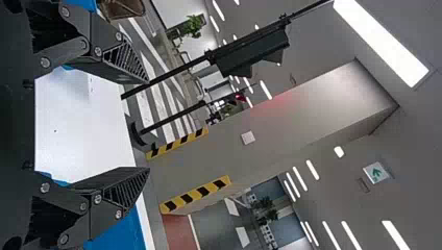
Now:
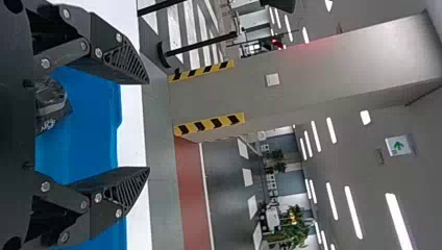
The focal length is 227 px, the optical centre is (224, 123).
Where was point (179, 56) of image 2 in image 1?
[153, 132]
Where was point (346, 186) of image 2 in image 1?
[343, 222]
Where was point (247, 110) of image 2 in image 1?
[231, 171]
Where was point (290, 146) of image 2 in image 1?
[276, 190]
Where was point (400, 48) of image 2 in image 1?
[348, 90]
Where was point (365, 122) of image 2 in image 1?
[339, 155]
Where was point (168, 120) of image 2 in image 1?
[152, 199]
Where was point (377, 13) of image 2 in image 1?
[319, 62]
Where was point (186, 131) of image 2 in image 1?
[173, 207]
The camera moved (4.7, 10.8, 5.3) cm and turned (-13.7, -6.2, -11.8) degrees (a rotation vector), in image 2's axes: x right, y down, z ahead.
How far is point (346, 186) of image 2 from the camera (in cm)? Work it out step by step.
Match in image 1: (343, 222)
Lens distortion: small
Without the rotation = (343, 222) rotated by (13.7, 6.2, 11.8) degrees = (347, 190)
Disparity in y = 190 − 186 = 4 px, too small to triangulate
Depth by eye ≈ 575.8 cm
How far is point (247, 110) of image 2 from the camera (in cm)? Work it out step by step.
Match in image 1: (231, 171)
Lens distortion: small
Without the rotation = (231, 171) rotated by (13.7, 6.2, 11.8) degrees = (251, 119)
Disparity in y = 119 − 110 = 9 px, too small to triangulate
Depth by eye ≈ 235.6 cm
